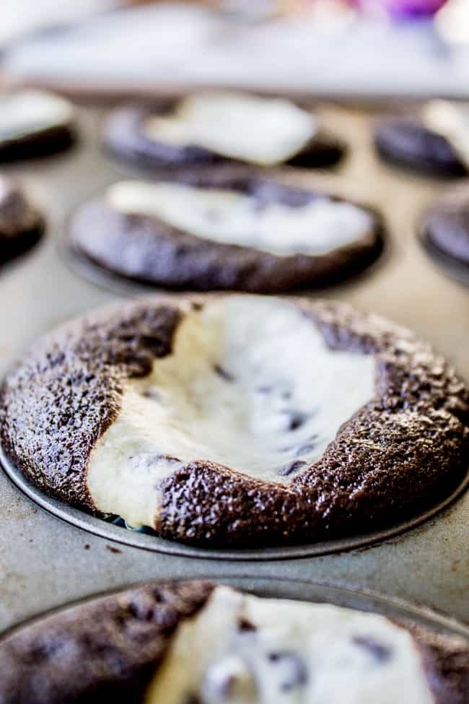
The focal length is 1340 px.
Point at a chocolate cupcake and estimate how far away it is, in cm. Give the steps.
Position in the image: (226, 235)
Edge pixels: (72, 228), (382, 239)
Span in the image = sqrt((382 - 72)**2 + (239 - 228)**2) = 310 px
Physical span ~ 6.7 cm
Depth = focal length * physical span / span in the image = 1340 * 6.7 / 310 = 29.0 cm
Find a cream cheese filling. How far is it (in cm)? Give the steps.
Position in the image: (228, 403)
Edge pixels: (87, 477), (371, 356)
Span in the image = sqrt((371 - 87)**2 + (477 - 356)**2) = 309 px
Physical span ~ 5.5 cm
Depth = focal length * physical span / span in the image = 1340 * 5.5 / 309 = 23.9 cm
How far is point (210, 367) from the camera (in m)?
0.248
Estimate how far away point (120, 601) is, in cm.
19.7
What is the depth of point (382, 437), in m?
0.225
